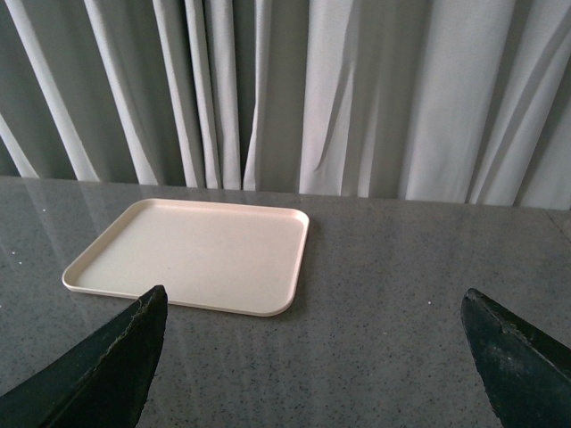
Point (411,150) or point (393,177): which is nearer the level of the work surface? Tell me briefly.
The one that's lower is point (393,177).
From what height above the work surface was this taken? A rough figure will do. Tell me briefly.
The camera is 31 cm above the work surface.
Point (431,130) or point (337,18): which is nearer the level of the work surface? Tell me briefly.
The one that's lower is point (431,130).
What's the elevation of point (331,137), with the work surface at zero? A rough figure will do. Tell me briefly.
Point (331,137) is 12 cm above the work surface.
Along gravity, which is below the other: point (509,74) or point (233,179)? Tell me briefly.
Of point (509,74) and point (233,179), point (233,179) is lower.
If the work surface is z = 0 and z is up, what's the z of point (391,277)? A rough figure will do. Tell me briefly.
Point (391,277) is 0 cm above the work surface.
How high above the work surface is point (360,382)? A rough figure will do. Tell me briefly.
Measured up from the work surface, point (360,382) is at 0 cm.
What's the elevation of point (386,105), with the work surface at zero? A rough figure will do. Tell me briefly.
Relative to the work surface, the height of point (386,105) is 17 cm.
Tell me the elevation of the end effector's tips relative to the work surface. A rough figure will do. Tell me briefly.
To bring its tips level with the work surface, the hand must descend 24 cm.
